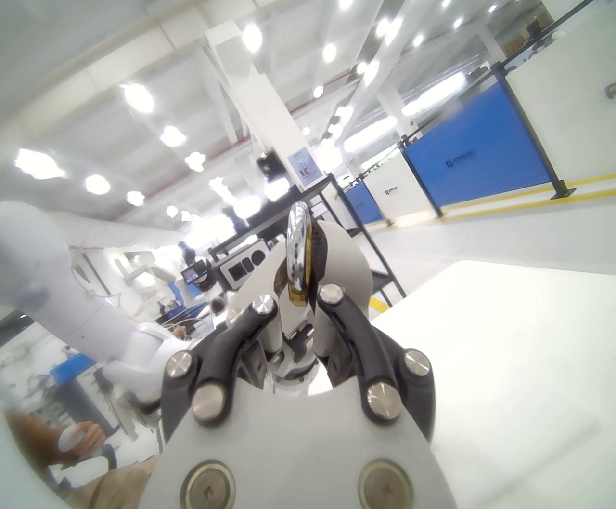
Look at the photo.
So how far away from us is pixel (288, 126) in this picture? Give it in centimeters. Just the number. 314.4
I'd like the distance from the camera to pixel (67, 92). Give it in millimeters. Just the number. 2335
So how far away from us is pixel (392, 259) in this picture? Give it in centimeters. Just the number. 295.5
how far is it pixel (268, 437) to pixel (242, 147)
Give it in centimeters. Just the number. 556.6
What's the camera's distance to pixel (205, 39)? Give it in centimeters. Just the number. 268.0
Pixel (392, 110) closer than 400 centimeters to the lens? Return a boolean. False
